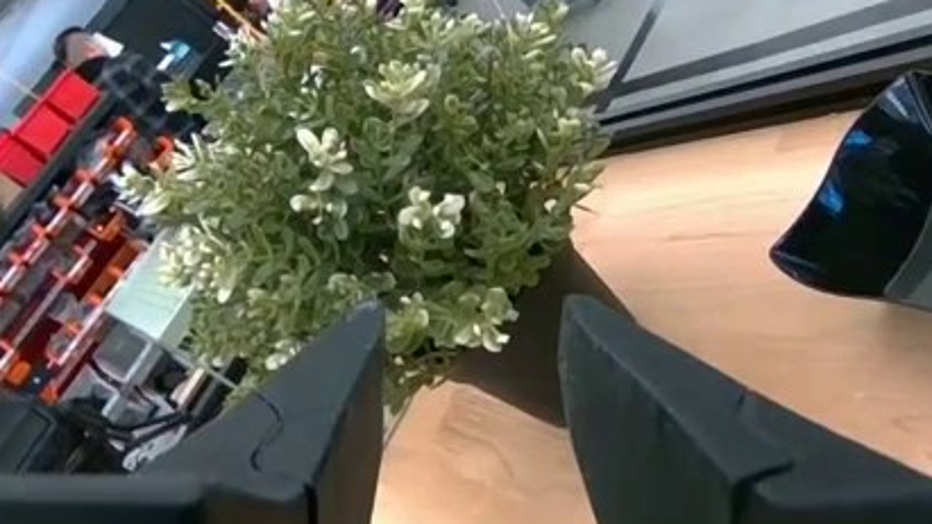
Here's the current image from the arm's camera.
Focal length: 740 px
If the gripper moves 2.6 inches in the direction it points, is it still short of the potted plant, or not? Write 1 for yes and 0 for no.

1

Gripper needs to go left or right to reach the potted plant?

left

